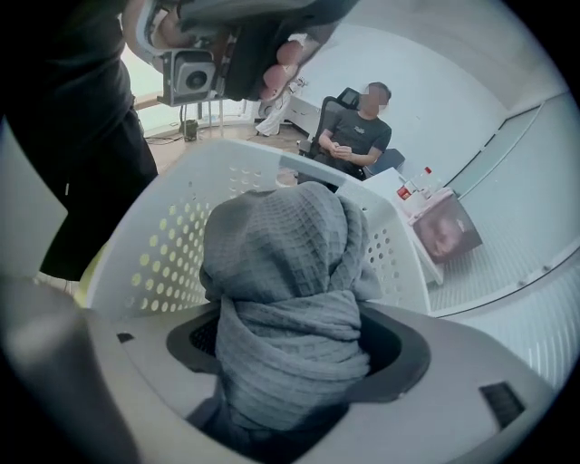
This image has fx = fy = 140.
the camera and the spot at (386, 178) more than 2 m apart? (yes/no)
no
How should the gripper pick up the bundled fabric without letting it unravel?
Grip it firmly around the middle.
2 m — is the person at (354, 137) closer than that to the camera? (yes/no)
yes
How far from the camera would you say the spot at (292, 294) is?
about 0.08 m
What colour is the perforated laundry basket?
The perforated basket is white.
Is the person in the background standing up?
No, they are seated.
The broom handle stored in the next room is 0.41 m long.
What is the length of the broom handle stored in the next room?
The broom handle is 0.41 m long.
